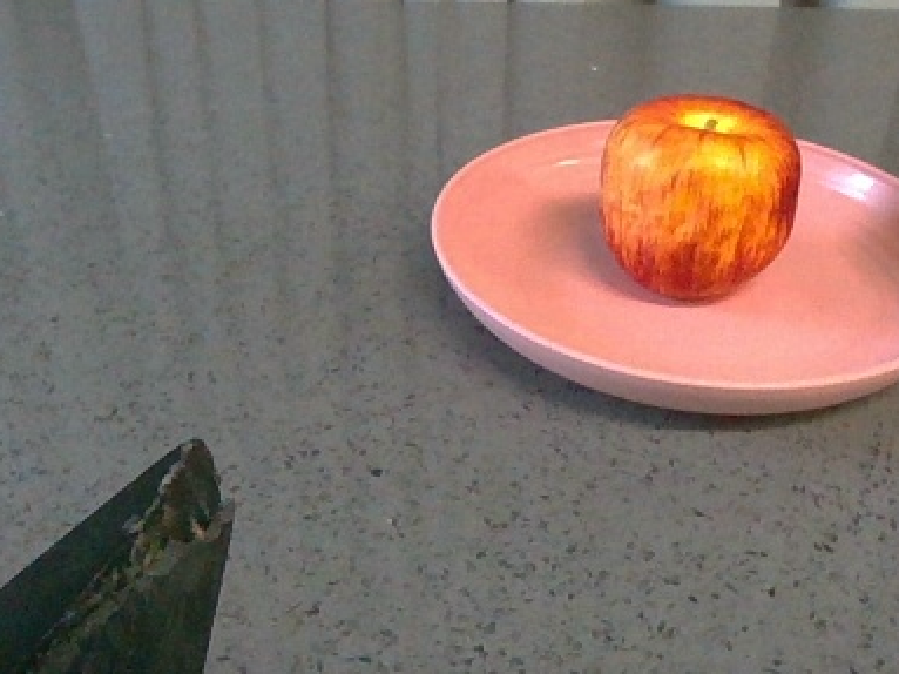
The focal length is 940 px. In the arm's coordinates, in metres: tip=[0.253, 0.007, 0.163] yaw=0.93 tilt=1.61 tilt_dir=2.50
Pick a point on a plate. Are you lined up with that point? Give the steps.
Plate: pixel (538, 243)
Going straight down, the gripper lands: below the image
Error right in the image ~ 0.007 m
Error up in the image ~ 0.248 m
Image right, in the arm's axes = (cos(yaw), sin(yaw)) = (cos(0.93), sin(0.93)) = (0.598, 0.802)
Image up, in the arm's axes = (-sin(yaw), cos(yaw)) = (-0.802, 0.598)
Move = error right * image right + error up * image up = 0.007 * (0.598, 0.802) + 0.248 * (-0.802, 0.598) = (-0.195, 0.154) m
New position = tip + move = (0.253, 0.007) + (-0.195, 0.154) = (0.058, 0.161) m
Length of the move = sqrt((-0.195)**2 + 0.154**2) = 0.248 m
Lined up (within 0.02 m)? 0.248 >= 0.02, so no
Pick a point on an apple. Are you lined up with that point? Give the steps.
Apple: pixel (700, 198)
Going straight down, the gripper lands: below the image
Error right in the image ~ 0.056 m
Error up in the image ~ 0.195 m
Image right, in the arm's axes = (cos(yaw), sin(yaw)) = (cos(0.93), sin(0.93)) = (0.598, 0.802)
Image up, in the arm's axes = (-sin(yaw), cos(yaw)) = (-0.802, 0.598)
Move = error right * image right + error up * image up = 0.056 * (0.598, 0.802) + 0.195 * (-0.802, 0.598) = (-0.123, 0.162) m
New position = tip + move = (0.253, 0.007) + (-0.123, 0.162) = (0.130, 0.169) m
Length of the move = sqrt((-0.123)**2 + 0.162**2) = 0.203 m
Lined up (within 0.02 m)? 0.203 >= 0.02, so no
